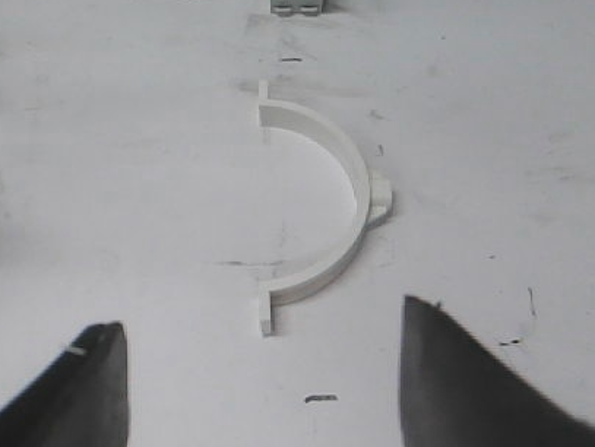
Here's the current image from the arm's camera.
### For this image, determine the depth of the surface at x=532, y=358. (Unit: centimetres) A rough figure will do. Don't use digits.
thirty-seven centimetres

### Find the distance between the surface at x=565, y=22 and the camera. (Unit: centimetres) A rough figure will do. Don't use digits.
forty-seven centimetres

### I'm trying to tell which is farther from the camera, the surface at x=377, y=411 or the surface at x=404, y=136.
the surface at x=404, y=136

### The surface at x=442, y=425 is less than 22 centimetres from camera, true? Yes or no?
yes

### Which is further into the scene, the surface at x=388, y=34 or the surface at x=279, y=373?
the surface at x=388, y=34

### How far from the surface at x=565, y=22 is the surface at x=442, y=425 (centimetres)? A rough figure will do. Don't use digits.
forty-three centimetres

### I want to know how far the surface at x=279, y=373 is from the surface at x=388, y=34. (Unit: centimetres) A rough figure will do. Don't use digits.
twenty-three centimetres

